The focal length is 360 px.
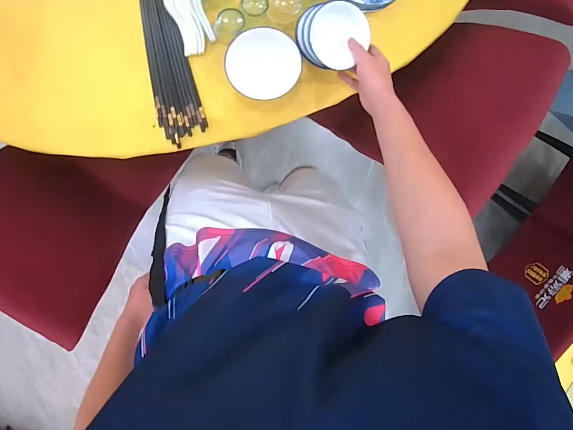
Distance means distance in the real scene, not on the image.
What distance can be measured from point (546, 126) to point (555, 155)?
0.428 m

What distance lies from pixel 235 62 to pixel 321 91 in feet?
0.613

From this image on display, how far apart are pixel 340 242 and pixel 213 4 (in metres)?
0.464

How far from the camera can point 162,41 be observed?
53.5 cm

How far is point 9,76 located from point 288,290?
0.658 metres

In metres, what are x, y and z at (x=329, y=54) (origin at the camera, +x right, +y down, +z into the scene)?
(0.069, -0.247, 0.515)

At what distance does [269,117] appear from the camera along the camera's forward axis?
62.9 centimetres

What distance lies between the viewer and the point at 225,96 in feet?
1.970

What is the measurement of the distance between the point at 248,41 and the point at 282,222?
285 millimetres

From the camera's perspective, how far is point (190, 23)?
20.45 inches

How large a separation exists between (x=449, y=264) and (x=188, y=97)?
48.8 cm

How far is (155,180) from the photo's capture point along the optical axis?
0.865m

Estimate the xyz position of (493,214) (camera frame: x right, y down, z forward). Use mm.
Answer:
(1112, -20, 1703)

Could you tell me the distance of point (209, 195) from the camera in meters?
0.610

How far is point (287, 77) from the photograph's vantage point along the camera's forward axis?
0.520 meters

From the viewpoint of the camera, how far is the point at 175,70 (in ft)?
1.837

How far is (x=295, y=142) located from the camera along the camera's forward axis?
144.4 centimetres

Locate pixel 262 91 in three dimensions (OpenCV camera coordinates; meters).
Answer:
(-0.034, -0.188, 0.524)
